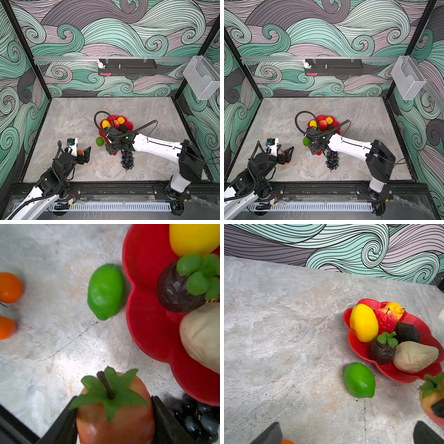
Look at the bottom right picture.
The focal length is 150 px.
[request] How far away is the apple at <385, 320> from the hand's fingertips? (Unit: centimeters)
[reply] 28.7
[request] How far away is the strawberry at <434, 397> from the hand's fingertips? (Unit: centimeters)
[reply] 14.2
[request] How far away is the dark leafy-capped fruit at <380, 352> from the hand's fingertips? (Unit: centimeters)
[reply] 21.9
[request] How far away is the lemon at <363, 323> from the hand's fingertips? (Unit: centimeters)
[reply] 23.6
